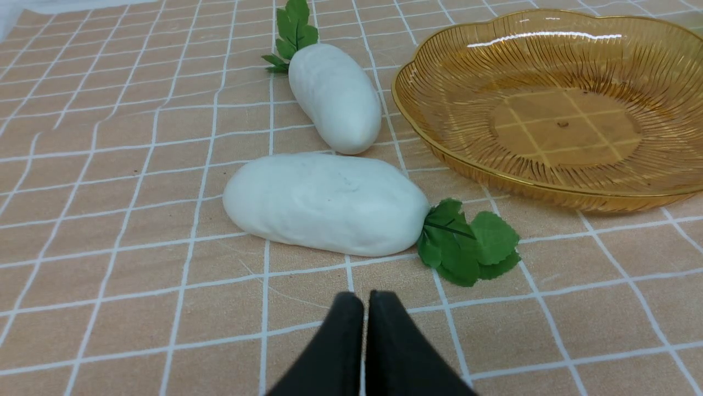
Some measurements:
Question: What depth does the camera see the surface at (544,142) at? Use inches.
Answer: Close to 14.2 in.

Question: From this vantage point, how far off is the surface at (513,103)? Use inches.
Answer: Around 15.8 in.

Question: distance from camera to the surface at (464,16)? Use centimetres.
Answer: It's roughly 54.2 cm from the lens.

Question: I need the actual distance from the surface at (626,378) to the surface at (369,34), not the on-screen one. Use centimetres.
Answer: I'd say 41.1 cm.

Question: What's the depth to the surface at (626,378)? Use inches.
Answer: The surface at (626,378) sits about 8.9 in away.

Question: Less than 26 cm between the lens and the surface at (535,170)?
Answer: no

